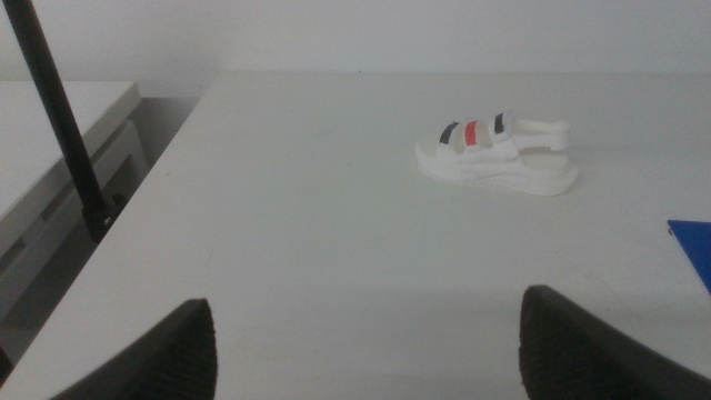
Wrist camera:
The gap from the gripper tips to the black pole is around 39.8 cm.
Seen from the wrist camera, the shoe is offset from the fingertips by 11.3 cm right.
The camera sees the shoe at a depth of 41.4 cm.
